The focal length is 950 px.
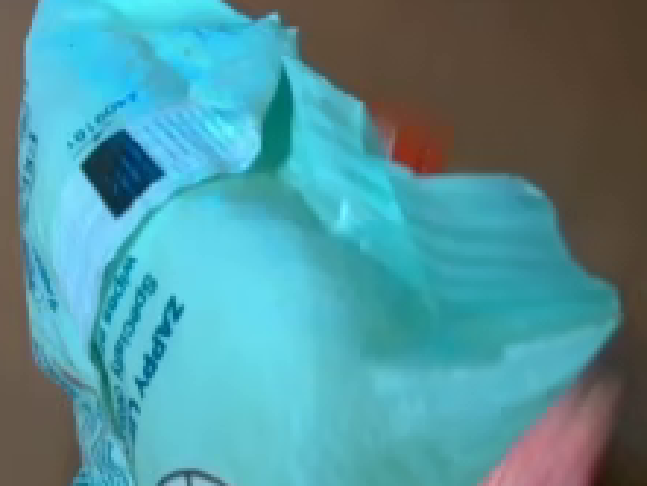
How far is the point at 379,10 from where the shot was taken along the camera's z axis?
0.275 metres

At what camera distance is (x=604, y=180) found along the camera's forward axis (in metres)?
0.292

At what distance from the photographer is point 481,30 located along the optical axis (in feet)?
0.921

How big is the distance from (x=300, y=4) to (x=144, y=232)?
20.9 centimetres

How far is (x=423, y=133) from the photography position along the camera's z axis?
0.279 meters

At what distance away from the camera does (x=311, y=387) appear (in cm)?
6.3

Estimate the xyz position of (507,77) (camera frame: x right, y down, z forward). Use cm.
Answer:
(5.4, -4.9, 28.4)

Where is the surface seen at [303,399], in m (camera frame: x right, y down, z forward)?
(-0.001, 0.010, 0.063)

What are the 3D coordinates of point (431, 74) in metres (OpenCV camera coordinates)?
(0.031, -0.050, 0.279)

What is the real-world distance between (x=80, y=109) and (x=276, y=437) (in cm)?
3.7

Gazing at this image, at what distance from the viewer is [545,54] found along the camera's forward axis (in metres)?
0.285

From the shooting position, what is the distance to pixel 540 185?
289 millimetres

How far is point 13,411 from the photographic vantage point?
0.267m

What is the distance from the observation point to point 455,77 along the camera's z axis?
28.1 centimetres
